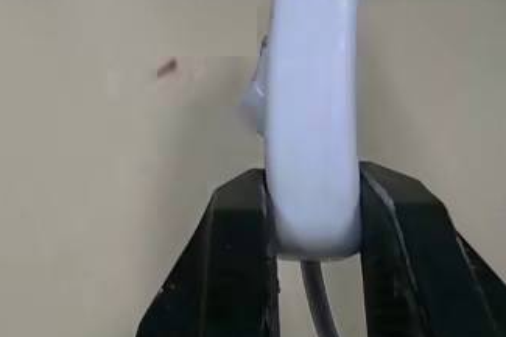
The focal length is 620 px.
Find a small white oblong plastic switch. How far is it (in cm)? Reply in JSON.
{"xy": [310, 127], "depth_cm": 8.9}
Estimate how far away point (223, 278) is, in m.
0.070
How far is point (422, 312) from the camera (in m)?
0.066
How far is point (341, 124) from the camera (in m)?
0.089
